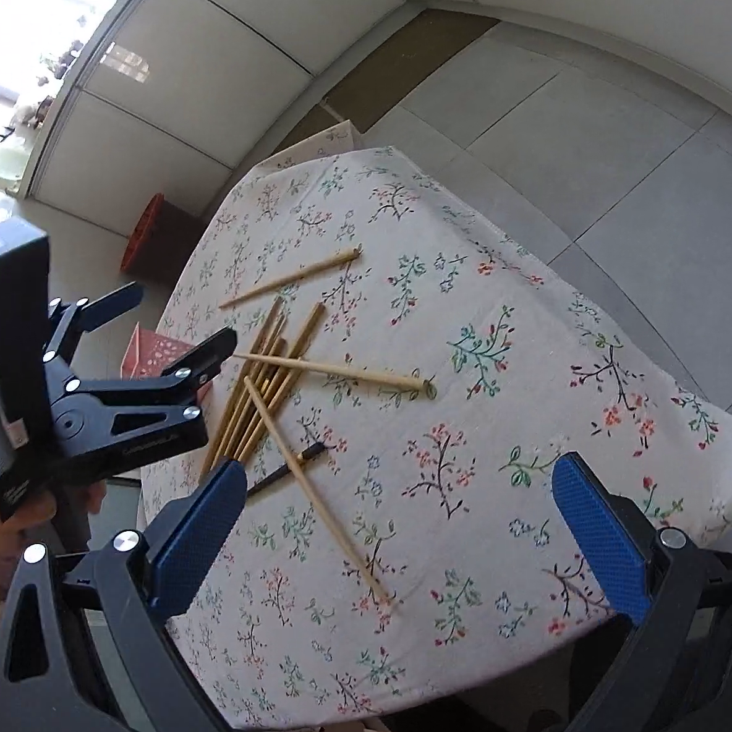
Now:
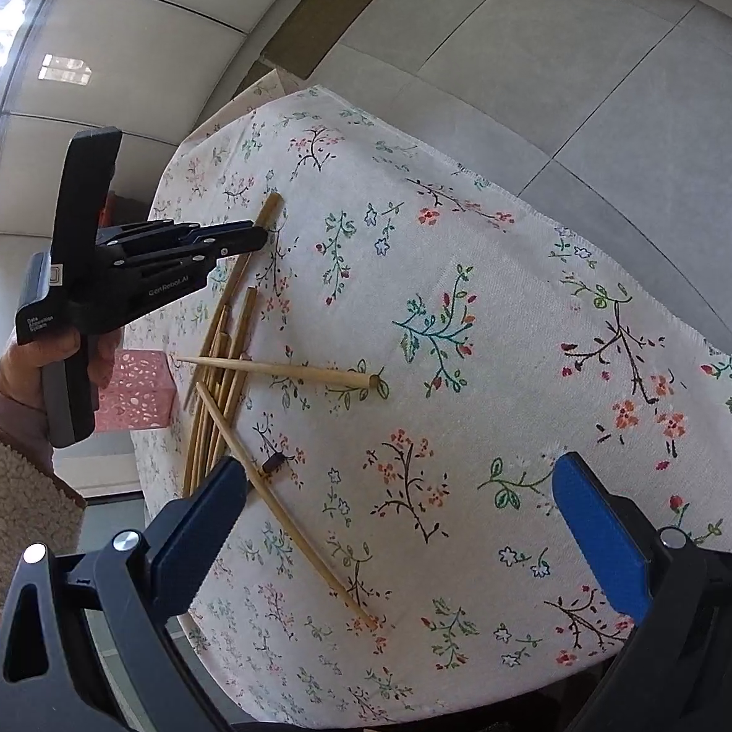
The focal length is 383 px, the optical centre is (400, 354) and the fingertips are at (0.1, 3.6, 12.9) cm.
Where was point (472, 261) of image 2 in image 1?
[514, 304]
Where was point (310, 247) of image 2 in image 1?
[381, 278]
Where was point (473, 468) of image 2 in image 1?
[497, 454]
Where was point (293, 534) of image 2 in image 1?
[322, 514]
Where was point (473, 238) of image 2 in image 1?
[516, 289]
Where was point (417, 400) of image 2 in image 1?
[458, 401]
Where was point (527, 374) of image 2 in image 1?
[544, 384]
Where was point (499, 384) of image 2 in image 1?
[524, 391]
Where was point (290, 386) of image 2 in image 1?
[344, 386]
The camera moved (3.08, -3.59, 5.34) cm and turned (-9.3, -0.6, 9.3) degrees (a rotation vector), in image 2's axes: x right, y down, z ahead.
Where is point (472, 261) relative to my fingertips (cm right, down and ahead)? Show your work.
In image 1: (514, 304)
Lens distortion: small
With the camera's turn undone = (514, 304) rotated by (9.3, 0.6, -9.3) degrees = (508, 220)
Parallax in y = 220 - 261 = -41 px
Pixels from centre = 220 - 354 = -134 px
Depth = (focal length · move down - pixels from centre · move ahead) / parallax = (383 · (-3.59) - (-134) · 5.34) / (-41) = (-1374.97 - (-715.56)) / (-41) = -659.41 / (-41) = 16.1 cm
Right of the camera = (x - centre x) · depth / focal length = (472 - 400) · 16.1 / 383 = 3.0 cm
Down from the camera = (y - centre y) · depth / focal length = (261 - 354) · 16.1 / 383 = -3.9 cm
Offset = (right, down, depth) - fingertips = (3.0, -3.9, 16.1) - (0.1, 3.6, 12.9) = (2.9, -7.5, 3.2) cm
Between the fingers? no
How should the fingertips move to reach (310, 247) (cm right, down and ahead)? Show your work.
In image 1: (381, 278)
Lens distortion: too large to triangulate
Estimated depth ≈ 22.2 cm
Right of the camera ≈ -5.5 cm
Down from the camera ≈ -6.5 cm
Offset = (right, down, depth) - fingertips = (-5.5, -6.5, 22.2) - (0.1, 3.6, 12.9) = (-5.6, -10.1, 9.3) cm
Between the fingers? no
